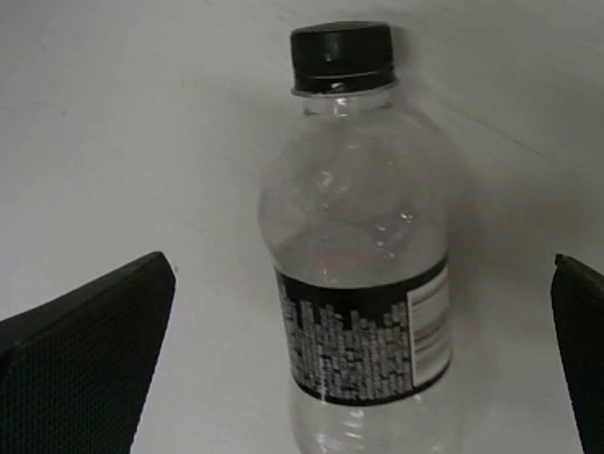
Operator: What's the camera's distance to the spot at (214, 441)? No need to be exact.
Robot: Depth: 33 centimeters.
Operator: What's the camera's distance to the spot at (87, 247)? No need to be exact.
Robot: Depth: 30 centimeters.
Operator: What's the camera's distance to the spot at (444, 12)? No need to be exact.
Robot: Depth: 19 centimeters.
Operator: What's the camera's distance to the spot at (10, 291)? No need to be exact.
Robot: Depth: 33 centimeters.
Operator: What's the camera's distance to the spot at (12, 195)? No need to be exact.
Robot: Depth: 30 centimeters.
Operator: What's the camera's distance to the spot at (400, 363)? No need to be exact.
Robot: Depth: 19 centimeters.
